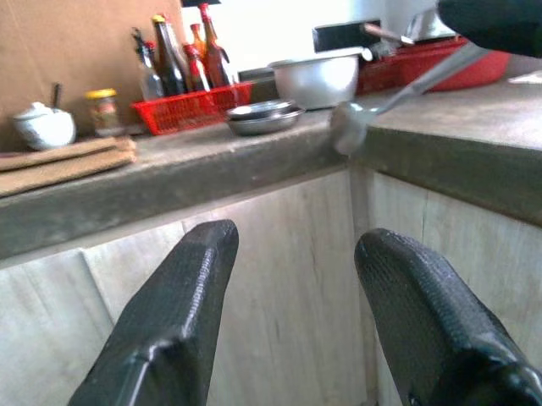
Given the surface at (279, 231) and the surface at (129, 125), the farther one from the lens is the surface at (129, 125).
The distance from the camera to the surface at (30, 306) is 515mm.
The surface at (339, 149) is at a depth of 615mm.
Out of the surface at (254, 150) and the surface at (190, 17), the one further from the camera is the surface at (190, 17).
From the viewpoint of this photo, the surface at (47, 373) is 558mm away.
